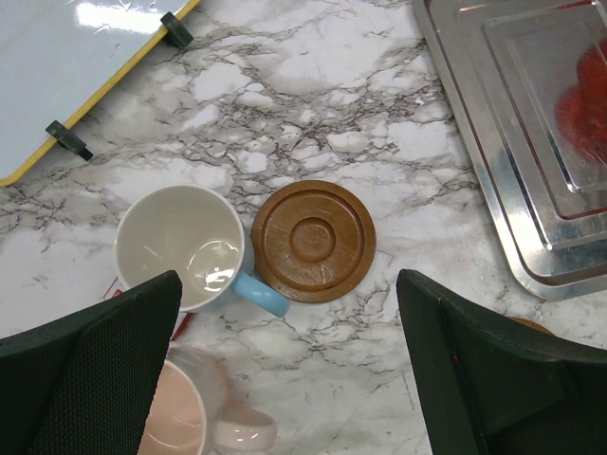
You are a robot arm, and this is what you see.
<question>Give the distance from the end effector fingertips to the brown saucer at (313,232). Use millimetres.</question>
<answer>approximately 182 millimeters</answer>
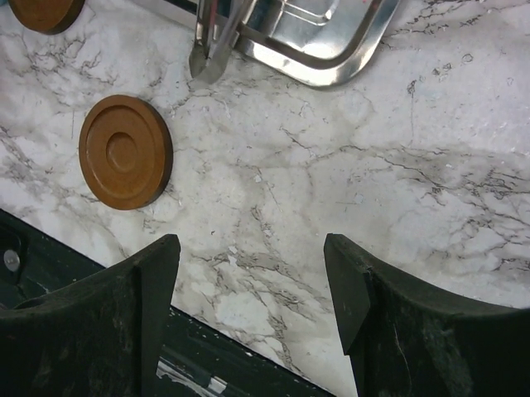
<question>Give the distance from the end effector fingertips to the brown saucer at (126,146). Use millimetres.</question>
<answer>approximately 219 millimeters</answer>
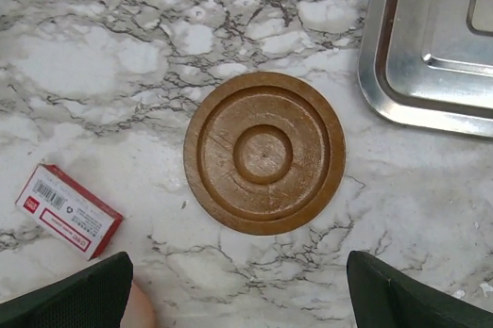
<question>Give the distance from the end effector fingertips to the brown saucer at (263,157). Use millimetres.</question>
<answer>approximately 120 millimeters</answer>
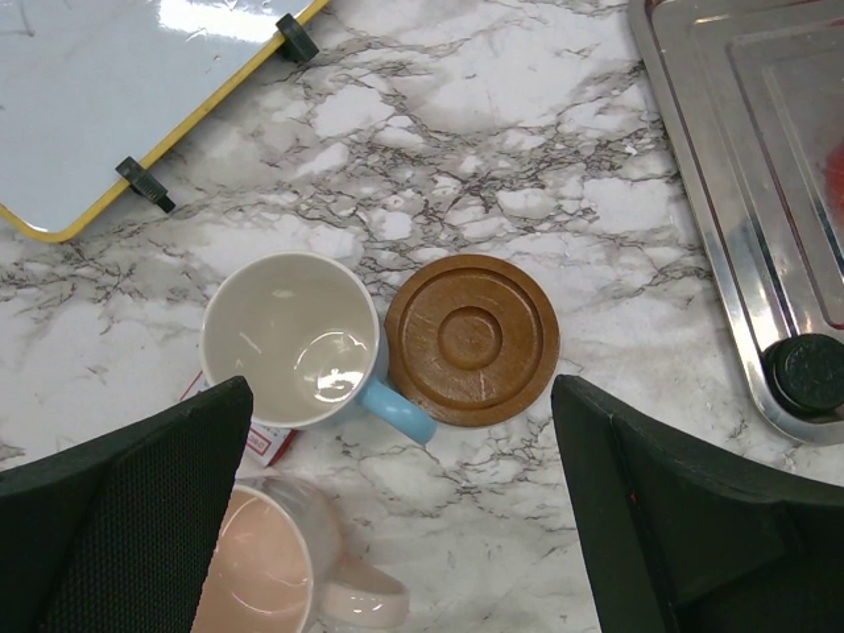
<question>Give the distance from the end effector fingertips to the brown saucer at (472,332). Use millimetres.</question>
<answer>approximately 181 millimeters</answer>
